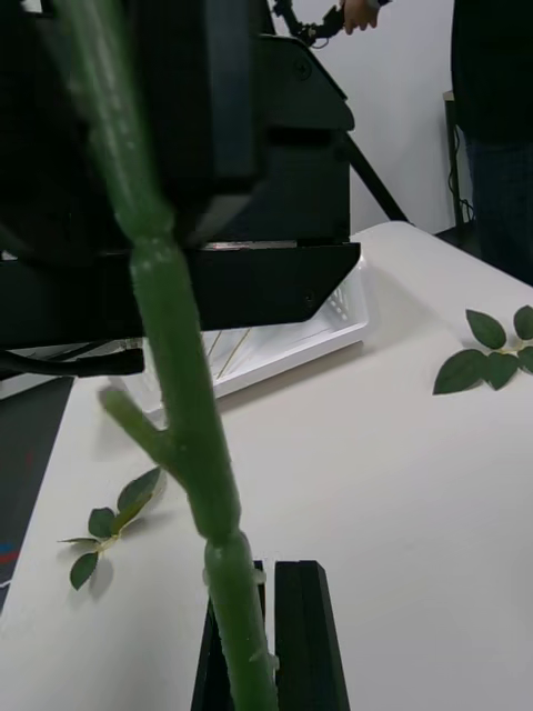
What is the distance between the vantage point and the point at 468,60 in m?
0.785

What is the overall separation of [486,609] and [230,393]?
39.1 cm

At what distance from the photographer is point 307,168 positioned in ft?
0.360

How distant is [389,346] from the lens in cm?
58.6

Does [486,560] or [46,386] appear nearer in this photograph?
[486,560]

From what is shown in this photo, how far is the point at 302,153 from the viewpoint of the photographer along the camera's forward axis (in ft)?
0.357

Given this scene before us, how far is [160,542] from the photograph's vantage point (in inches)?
17.69

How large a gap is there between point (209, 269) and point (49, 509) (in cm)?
55.1

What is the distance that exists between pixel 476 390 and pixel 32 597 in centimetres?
51.7

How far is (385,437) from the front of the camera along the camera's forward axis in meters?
0.464

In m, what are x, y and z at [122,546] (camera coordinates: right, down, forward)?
(-0.147, 0.201, 0.461)

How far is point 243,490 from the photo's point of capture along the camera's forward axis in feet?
1.541

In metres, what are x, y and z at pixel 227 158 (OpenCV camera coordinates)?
(-0.005, -0.030, 0.065)

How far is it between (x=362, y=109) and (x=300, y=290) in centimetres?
225.4

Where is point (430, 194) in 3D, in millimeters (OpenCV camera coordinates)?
(890, -852, 2280)

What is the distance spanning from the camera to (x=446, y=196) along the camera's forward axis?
2.297 m

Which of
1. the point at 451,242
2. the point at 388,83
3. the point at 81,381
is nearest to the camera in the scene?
the point at 81,381

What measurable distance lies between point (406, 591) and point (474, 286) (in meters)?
0.457

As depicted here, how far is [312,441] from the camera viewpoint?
0.494 metres

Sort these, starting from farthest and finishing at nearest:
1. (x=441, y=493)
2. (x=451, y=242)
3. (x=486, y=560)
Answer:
1. (x=451, y=242)
2. (x=441, y=493)
3. (x=486, y=560)

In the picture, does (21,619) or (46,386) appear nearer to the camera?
(21,619)

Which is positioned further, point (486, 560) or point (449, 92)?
point (449, 92)

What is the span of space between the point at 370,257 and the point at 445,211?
182.2cm
